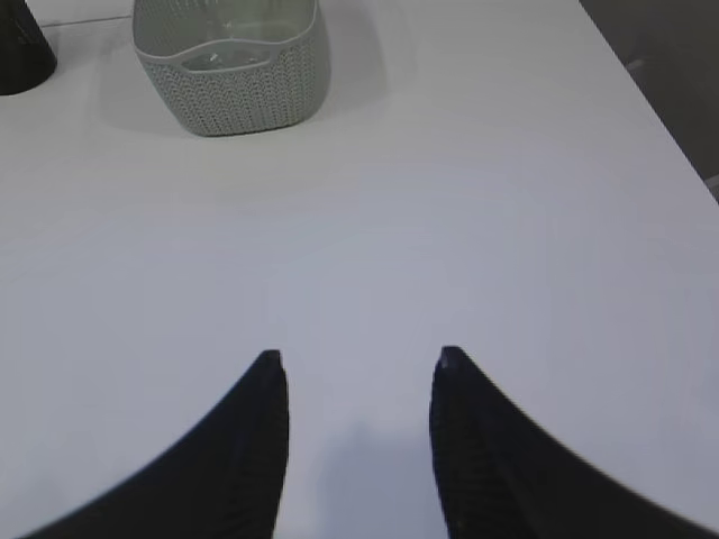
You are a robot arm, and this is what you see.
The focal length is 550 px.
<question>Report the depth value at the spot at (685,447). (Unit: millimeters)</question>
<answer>317 millimeters.</answer>
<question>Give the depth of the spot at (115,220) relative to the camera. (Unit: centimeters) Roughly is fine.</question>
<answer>44 centimeters.</answer>
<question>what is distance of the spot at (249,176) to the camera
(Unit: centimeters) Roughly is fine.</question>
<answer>47 centimeters.</answer>
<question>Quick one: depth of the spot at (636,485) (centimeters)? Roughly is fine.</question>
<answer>31 centimeters.</answer>
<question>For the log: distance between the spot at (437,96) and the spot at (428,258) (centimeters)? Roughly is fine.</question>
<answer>19 centimeters.</answer>
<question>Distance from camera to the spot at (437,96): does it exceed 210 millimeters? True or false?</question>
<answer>True.</answer>
